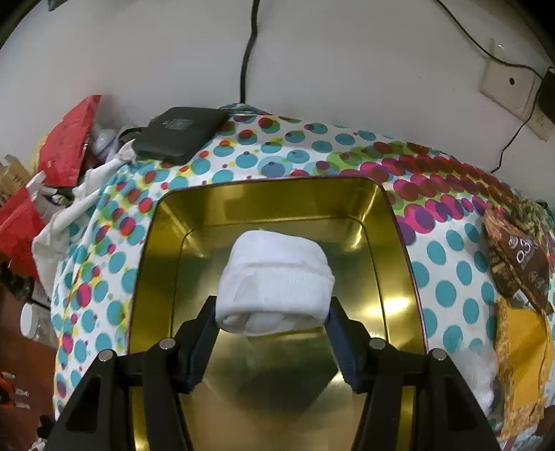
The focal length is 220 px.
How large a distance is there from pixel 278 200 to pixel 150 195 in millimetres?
150

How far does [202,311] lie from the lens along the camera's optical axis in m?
0.093

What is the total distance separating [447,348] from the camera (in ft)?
0.377

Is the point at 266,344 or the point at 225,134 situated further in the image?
the point at 225,134

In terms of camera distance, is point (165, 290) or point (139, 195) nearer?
point (165, 290)

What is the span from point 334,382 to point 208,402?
0.086 m

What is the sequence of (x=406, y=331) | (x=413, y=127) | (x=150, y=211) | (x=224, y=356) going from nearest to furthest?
1. (x=406, y=331)
2. (x=224, y=356)
3. (x=150, y=211)
4. (x=413, y=127)

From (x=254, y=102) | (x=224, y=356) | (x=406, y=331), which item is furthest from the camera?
(x=254, y=102)

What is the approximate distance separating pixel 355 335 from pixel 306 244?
5.4 centimetres

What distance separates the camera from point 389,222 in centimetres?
12.2

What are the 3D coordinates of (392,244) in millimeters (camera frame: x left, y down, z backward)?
(-70, 11, -121)

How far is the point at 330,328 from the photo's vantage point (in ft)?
0.327

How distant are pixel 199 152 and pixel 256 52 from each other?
0.475ft

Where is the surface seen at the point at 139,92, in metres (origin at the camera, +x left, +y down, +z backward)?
(0.228, -0.230, -0.268)

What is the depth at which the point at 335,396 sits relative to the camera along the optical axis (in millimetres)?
107

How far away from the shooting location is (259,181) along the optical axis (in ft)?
0.458

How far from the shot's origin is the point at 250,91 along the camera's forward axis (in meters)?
0.258

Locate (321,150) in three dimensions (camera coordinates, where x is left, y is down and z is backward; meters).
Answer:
(-0.050, -0.085, -0.237)

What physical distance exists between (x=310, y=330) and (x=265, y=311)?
60 mm

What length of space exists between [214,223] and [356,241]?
0.116 meters

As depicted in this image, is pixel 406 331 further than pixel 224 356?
No

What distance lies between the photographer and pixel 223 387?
11.4cm

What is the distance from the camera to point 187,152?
228 millimetres
